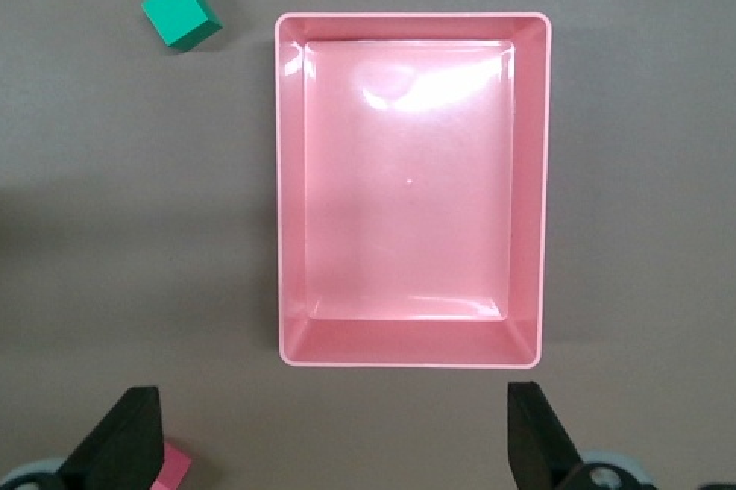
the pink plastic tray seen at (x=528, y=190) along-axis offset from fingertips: 398 millimeters
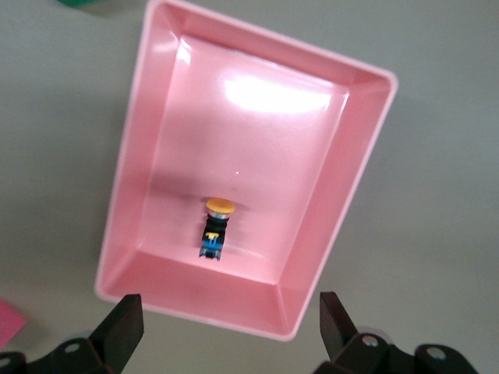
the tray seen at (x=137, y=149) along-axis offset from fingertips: 187 millimeters
